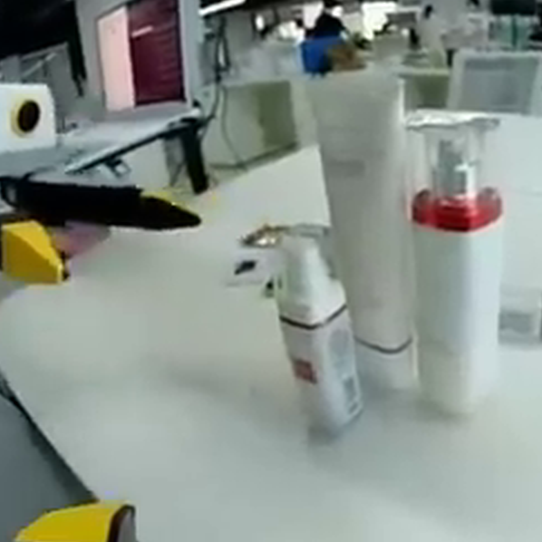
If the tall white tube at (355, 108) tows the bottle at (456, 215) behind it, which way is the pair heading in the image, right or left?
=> Left
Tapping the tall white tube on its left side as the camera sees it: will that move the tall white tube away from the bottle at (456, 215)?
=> No
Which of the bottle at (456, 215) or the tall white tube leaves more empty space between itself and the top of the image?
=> The bottle
